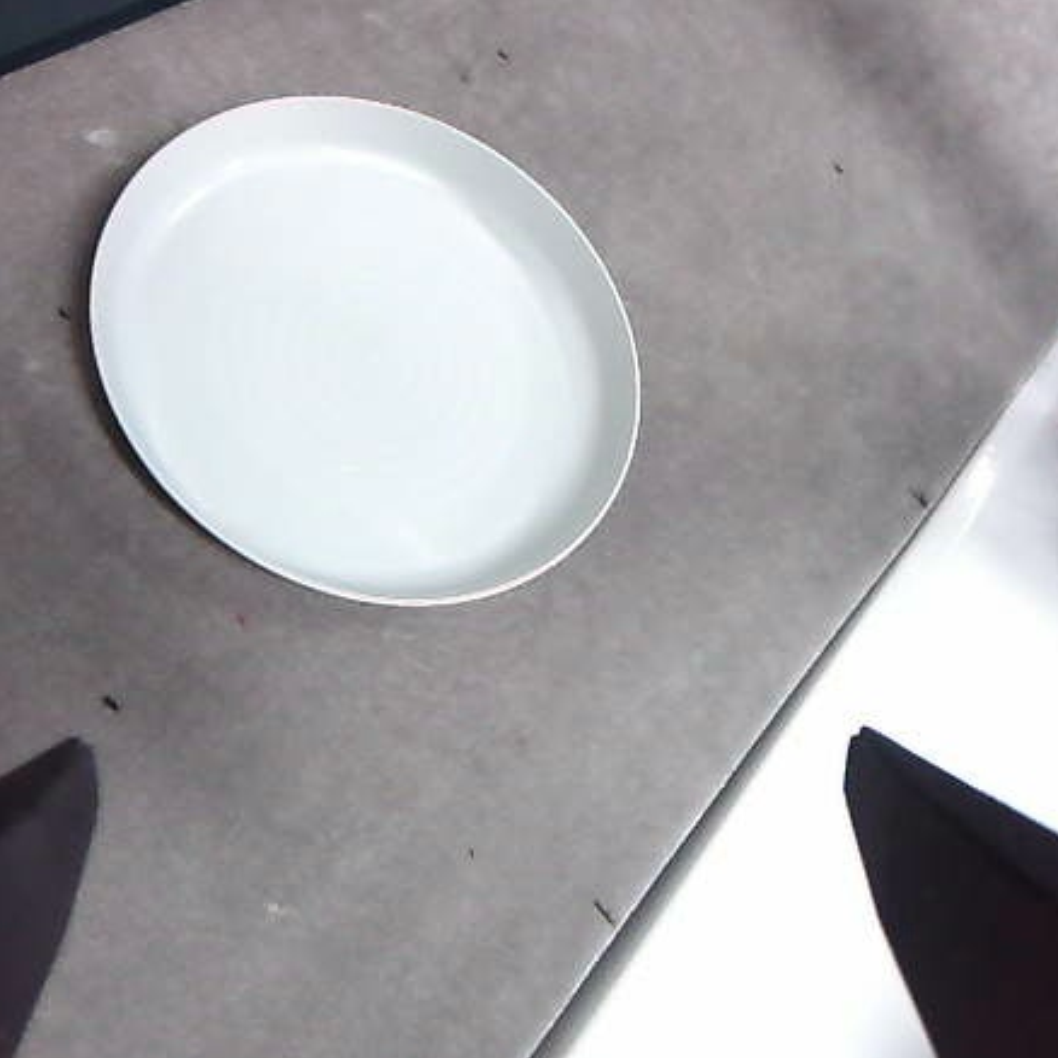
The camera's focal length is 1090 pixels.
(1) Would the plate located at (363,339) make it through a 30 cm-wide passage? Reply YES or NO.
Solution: YES
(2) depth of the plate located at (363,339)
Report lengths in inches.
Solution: 14.7
